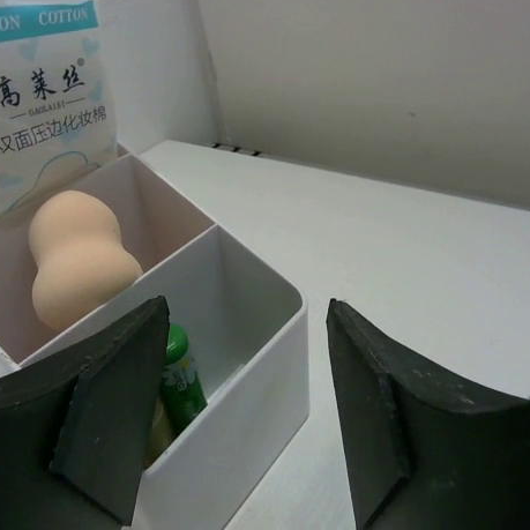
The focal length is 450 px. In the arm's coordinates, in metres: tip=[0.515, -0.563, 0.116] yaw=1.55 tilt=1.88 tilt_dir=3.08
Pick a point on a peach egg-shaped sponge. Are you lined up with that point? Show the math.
Peach egg-shaped sponge: pixel (82, 259)
Where the gripper would land if lowered vertically: (261, 381)
Offset right in the image ≈ -0.056 m
Offset up in the image ≈ 0.017 m
Image right, in the arm's axes = (cos(yaw), sin(yaw)) = (cos(1.55), sin(1.55)) = (0.021, 1.000)
Image up, in the arm's axes = (-sin(yaw), cos(yaw)) = (-1.000, 0.021)
Move = offset right · image right + offset up · image up = -0.056 · (0.021, 1.000) + 0.017 · (-1.000, 0.021) = (-0.018, -0.056) m
Goal = tip + move = (0.515, -0.563) + (-0.018, -0.056) = (0.497, -0.619) m
Length of the move = √((-0.018)² + (-0.056)²) = 0.059 m
Lined up (within 0.02 m)? 0.059 ≥ 0.02, so no
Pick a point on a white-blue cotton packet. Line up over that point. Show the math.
White-blue cotton packet: pixel (5, 109)
Where the gripper would land if lowered vertically: (261, 381)
Offset right in the image ≈ -0.072 m
Offset up in the image ≈ 0.035 m
Image right, in the arm's axes = (cos(yaw), sin(yaw)) = (cos(1.55), sin(1.55)) = (0.021, 1.000)
Image up, in the arm's axes = (-sin(yaw), cos(yaw)) = (-1.000, 0.021)
Move = offset right · image right + offset up · image up = -0.072 · (0.021, 1.000) + 0.035 · (-1.000, 0.021) = (-0.037, -0.071) m
Goal = tip + move = (0.515, -0.563) + (-0.037, -0.071) = (0.478, -0.634) m
Length of the move = √((-0.037)² + (-0.071)²) = 0.080 m
Lined up already (within 0.02 m)? 0.080 ≥ 0.02, so no
